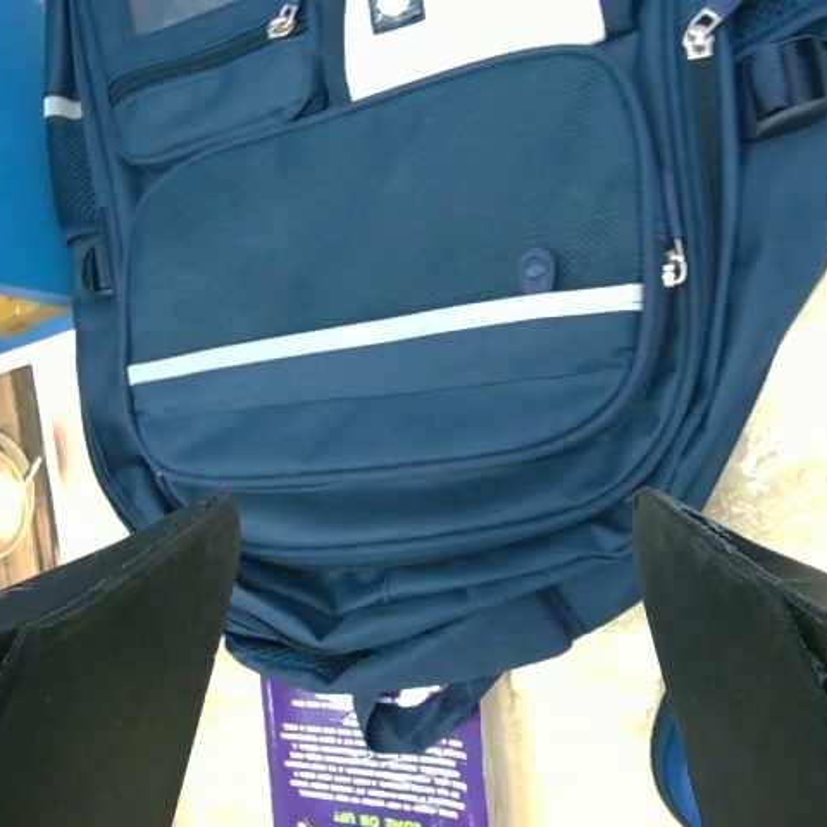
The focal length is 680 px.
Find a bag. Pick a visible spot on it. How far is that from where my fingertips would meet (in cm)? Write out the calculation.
Where the fingertips would meet: at (433, 506), depth ~ 14.9 cm
Bag: at (435, 314), depth ~ 25.8 cm
Ahead = object depth - fingertip depth = 25.8 - 14.9 = 10.9 cm
Right of the fingertips ~ 0.0 cm
Down from the fingertips ~ -6.0 cm
Distance = sqrt(ahead**2 + right**2 + down**2) = sqrt(10.9**2 + 0.0**2 + (-6.0)**2) = 12.4 cm
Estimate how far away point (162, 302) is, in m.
0.31
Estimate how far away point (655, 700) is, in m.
0.31
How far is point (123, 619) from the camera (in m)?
0.10
